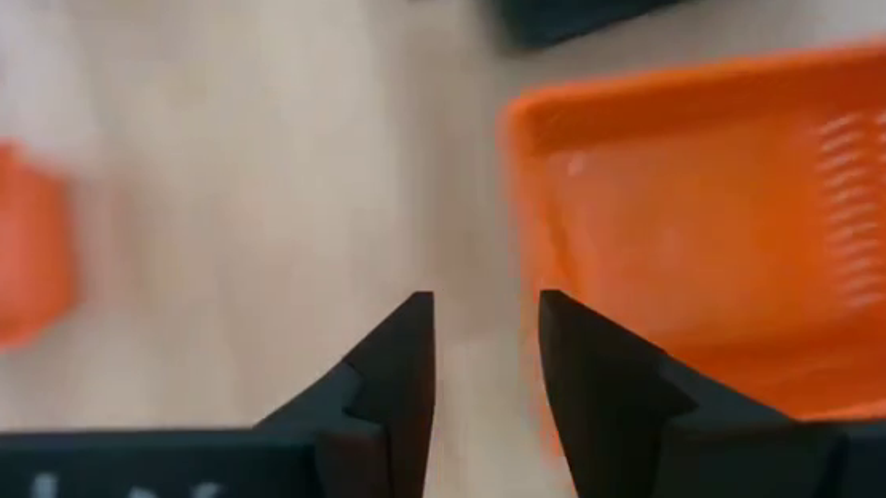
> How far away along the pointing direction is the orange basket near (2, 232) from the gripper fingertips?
Still 20.1 centimeters.
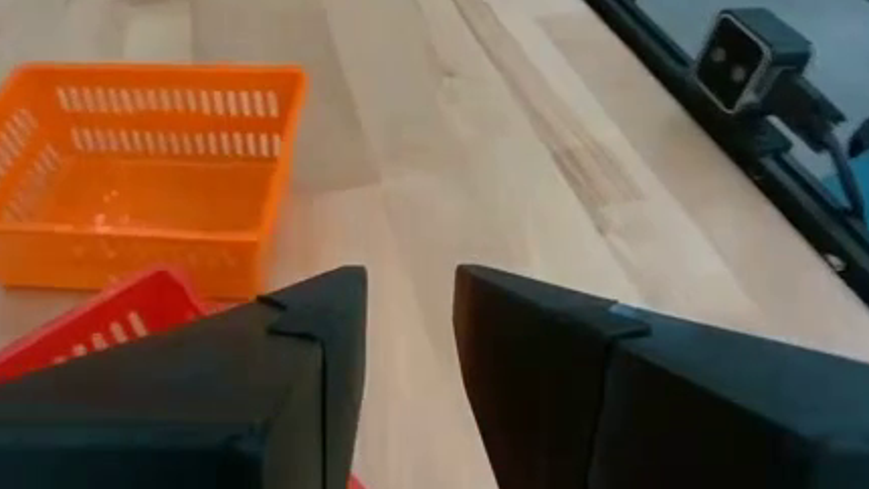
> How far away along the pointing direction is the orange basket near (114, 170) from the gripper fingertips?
Still 25.0 centimeters.
